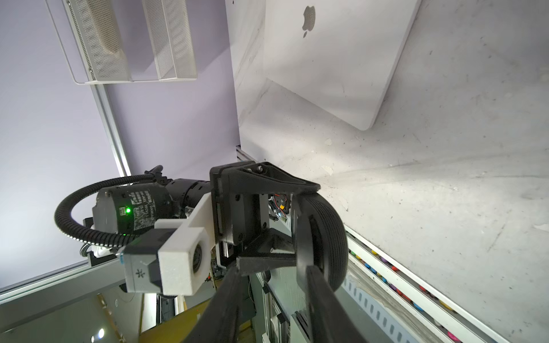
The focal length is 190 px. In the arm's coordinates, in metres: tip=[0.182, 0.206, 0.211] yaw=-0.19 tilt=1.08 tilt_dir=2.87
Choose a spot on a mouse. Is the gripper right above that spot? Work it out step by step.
Mouse: pixel (322, 235)
Where the gripper would land: (460, 185)
Gap right in the image ~ -0.013 m
Gap up in the image ~ -0.005 m
Image right, in the arm's axes = (cos(yaw), sin(yaw)) = (cos(-0.19), sin(-0.19)) = (0.982, -0.189)
Image up, in the arm's axes = (-sin(yaw), cos(yaw)) = (0.189, 0.982)
Move = gap right * image right + gap up * image up = -0.013 * (0.982, -0.189) + (-0.005) * (0.189, 0.982) = (-0.014, -0.002) m
New position = tip + move = (0.182, 0.206) + (-0.014, -0.002) = (0.168, 0.204) m
Length of the move = sqrt((-0.014)**2 + (-0.002)**2) = 0.014 m
Lined up (within 0.02 m)? 0.014 < 0.02, so yes
